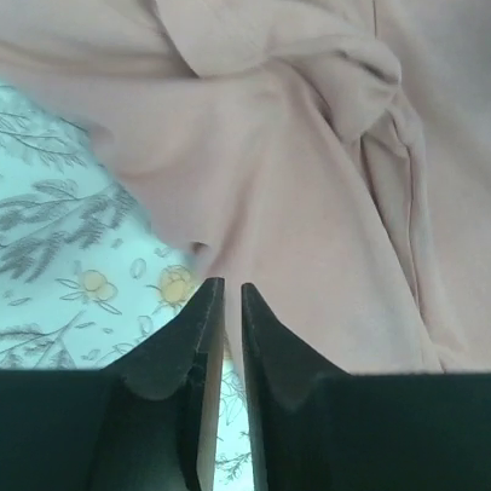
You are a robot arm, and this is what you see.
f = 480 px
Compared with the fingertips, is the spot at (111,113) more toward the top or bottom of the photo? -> Top
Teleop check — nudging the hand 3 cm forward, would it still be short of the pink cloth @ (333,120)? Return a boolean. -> True
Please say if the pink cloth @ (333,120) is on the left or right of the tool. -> right
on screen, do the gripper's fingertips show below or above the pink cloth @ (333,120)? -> Below
